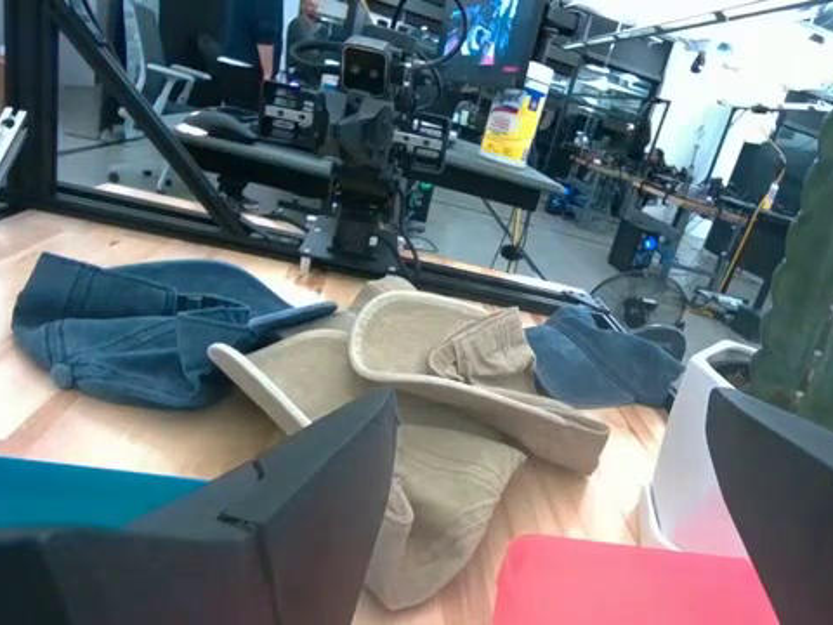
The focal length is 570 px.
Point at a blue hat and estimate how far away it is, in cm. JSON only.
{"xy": [117, 327], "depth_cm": 40.6}
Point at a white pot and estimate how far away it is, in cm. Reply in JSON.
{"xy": [684, 511], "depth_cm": 35.7}
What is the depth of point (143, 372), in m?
0.385
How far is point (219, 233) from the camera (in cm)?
70.3
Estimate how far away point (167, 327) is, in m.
0.404
